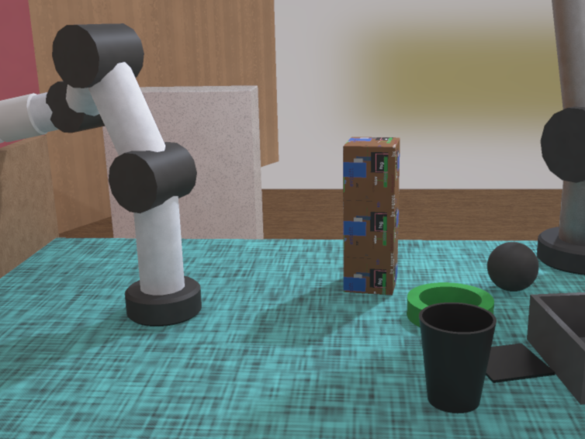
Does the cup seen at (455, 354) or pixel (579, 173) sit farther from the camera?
Pixel (579, 173)

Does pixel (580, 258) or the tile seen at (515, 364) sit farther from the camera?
Pixel (580, 258)

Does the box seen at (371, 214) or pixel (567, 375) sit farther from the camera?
The box seen at (371, 214)

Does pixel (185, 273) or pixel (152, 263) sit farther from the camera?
Pixel (185, 273)

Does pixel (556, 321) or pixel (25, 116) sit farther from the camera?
Pixel (25, 116)

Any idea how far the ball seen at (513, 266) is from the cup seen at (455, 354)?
About 30.9 cm

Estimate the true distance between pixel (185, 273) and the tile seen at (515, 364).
About 49.8 cm

